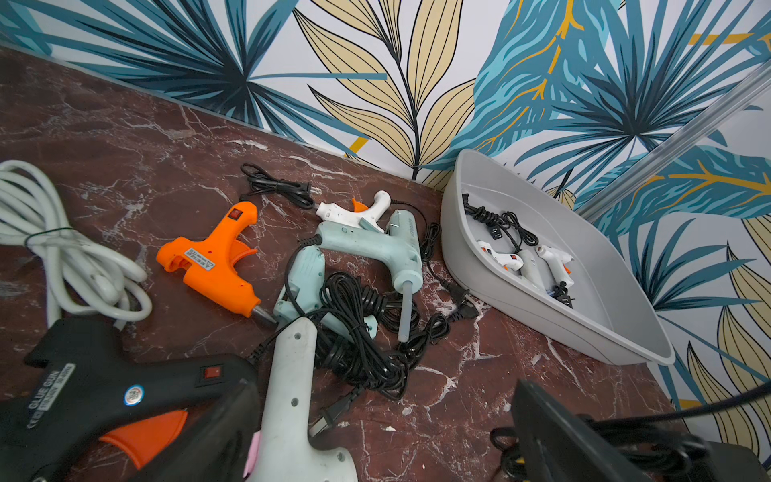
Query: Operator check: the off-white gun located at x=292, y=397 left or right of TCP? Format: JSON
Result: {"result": "left"}
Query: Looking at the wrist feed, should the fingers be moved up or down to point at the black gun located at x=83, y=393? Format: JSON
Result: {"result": "down"}
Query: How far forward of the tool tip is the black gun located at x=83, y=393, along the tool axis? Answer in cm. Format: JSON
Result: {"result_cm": 5.1}
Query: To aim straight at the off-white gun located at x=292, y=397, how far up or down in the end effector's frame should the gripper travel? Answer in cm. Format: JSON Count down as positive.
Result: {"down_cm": 12.0}
